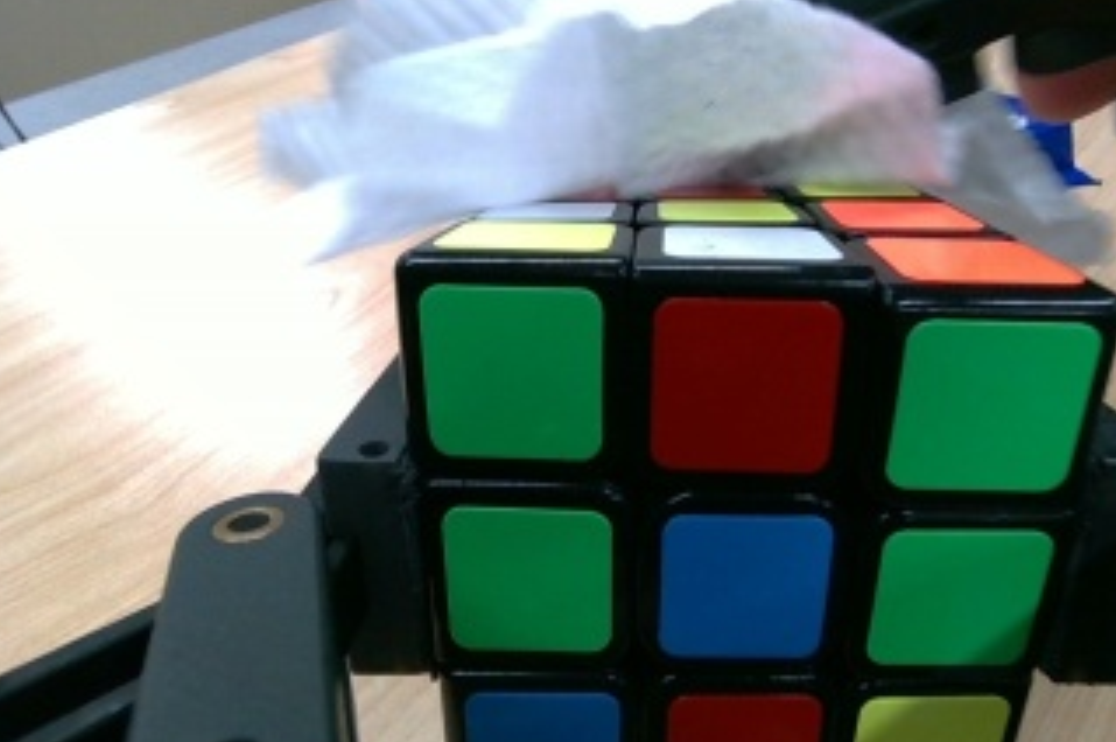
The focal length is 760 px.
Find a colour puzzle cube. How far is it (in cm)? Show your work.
Pixel: (753, 456)
Edge pixels: (421, 486), (1075, 486)
Span in pixels = 1075 - 421 = 654 px
Actual span ≈ 5.9 cm
Distance from the camera = focal length · actual span / span in pixels = 760 · 5.9 / 654 = 6.9 cm
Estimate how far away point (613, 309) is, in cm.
6.3
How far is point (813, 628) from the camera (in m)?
0.073
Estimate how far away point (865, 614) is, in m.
0.072
